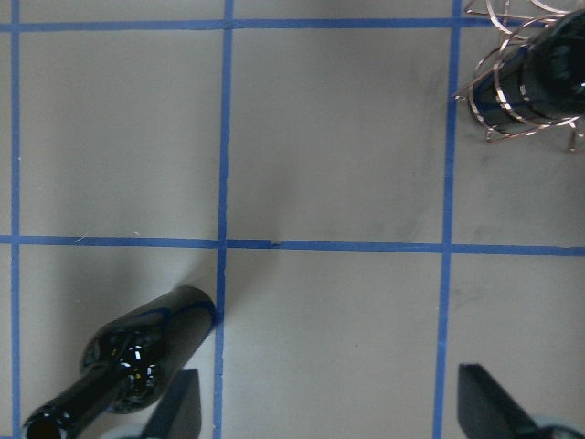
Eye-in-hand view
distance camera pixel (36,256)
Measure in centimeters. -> 48.4
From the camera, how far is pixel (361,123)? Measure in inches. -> 17.9
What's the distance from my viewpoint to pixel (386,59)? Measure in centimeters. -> 45.1
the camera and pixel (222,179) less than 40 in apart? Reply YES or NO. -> YES
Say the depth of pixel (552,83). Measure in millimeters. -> 288
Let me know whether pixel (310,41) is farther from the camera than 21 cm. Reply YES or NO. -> YES
